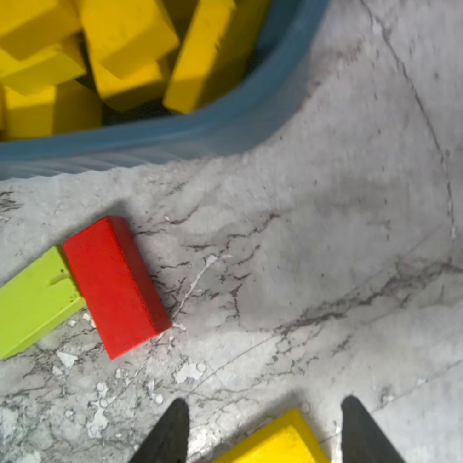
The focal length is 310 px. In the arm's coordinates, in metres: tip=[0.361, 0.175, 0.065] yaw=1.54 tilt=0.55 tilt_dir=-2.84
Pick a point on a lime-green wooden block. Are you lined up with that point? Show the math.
Lime-green wooden block: pixel (36, 301)
Where the gripper would land: (289, 362)
Error right in the picture ≈ -0.128 m
Error up in the picture ≈ 0.025 m
Picture right, in the arm's axes = (cos(yaw), sin(yaw)) = (cos(1.54), sin(1.54)) = (0.031, 1.000)
Picture up, in the arm's axes = (-sin(yaw), cos(yaw)) = (-1.000, 0.031)
Move = error right * picture right + error up * picture up = -0.128 * (0.031, 1.000) + 0.025 * (-1.000, 0.031) = (-0.029, -0.127) m
New position = tip + move = (0.361, 0.175) + (-0.029, -0.127) = (0.332, 0.048) m
Length of the move = sqrt((-0.029)^2 + (-0.127)^2) = 0.130 m
Lined up (within 0.02 m)? 0.130 >= 0.02, so no
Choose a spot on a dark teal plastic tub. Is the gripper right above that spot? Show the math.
Dark teal plastic tub: pixel (134, 144)
Where the gripper would land: (289, 362)
Error right in the picture ≈ -0.038 m
Error up in the picture ≈ 0.078 m
Picture right, in the arm's axes = (cos(yaw), sin(yaw)) = (cos(1.54), sin(1.54)) = (0.031, 1.000)
Picture up, in the arm's axes = (-sin(yaw), cos(yaw)) = (-1.000, 0.031)
Move = error right * picture right + error up * picture up = -0.038 * (0.031, 1.000) + 0.078 * (-1.000, 0.031) = (-0.079, -0.036) m
New position = tip + move = (0.361, 0.175) + (-0.079, -0.036) = (0.282, 0.139) m
Length of the move = sqrt((-0.079)^2 + (-0.036)^2) = 0.087 m
Lined up (within 0.02 m)? 0.087 >= 0.02, so no
